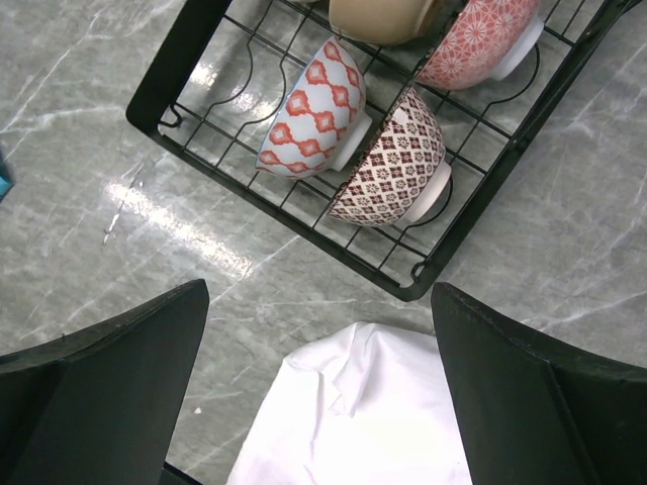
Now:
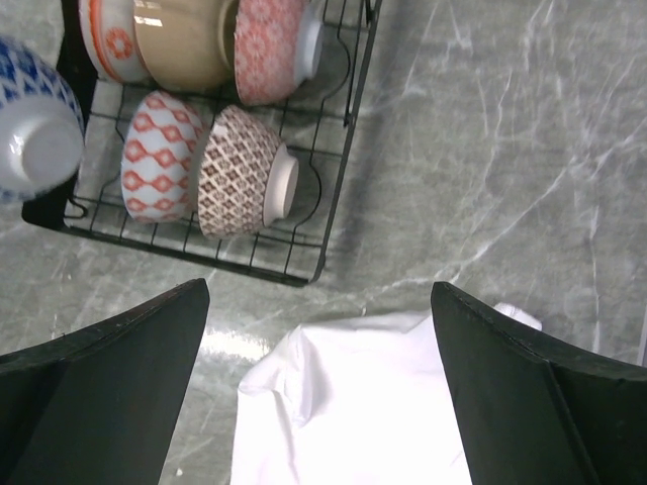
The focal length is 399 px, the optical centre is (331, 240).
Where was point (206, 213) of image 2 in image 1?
[348, 200]
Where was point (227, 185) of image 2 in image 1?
[386, 181]
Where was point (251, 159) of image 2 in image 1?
[420, 160]
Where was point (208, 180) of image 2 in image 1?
[370, 168]
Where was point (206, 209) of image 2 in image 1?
[351, 196]
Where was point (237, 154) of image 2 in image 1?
[409, 150]
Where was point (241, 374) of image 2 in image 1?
[291, 345]
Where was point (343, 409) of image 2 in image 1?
[382, 413]
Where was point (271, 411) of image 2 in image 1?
[310, 391]
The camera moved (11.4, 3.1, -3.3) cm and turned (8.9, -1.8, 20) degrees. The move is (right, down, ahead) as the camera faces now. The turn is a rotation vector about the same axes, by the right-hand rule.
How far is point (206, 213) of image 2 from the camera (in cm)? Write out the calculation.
Match in image 1: (348, 200)
Lens distortion: small
Corrected for the turn = (348, 200) rotated by (-8.9, 1.8, -20) degrees = (356, 255)
Parallax in x = 356 - 206 = 150 px
Pixels from centre = 356 - 331 = 25 px
Depth = (focal length * move right - pixels from centre * move ahead) / parallax = (399 * 11.4 - 25 * (-3.3)) / 150 = (4548.6 - (-82.5)) / 150 = 4631.1 / 150 = 30.9 cm
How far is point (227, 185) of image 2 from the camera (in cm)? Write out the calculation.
Match in image 1: (386, 181)
Lens distortion: small
Corrected for the turn = (386, 181) rotated by (-8.9, 1.8, -20) degrees = (385, 225)
Parallax in x = 385 - 227 = 158 px
Pixels from centre = 385 - 331 = 54 px
Depth = (focal length * move right - pixels from centre * move ahead) / parallax = (399 * 11.4 - 54 * (-3.3)) / 158 = (4548.6 - (-178.2)) / 158 = 4726.8 / 158 = 29.9 cm
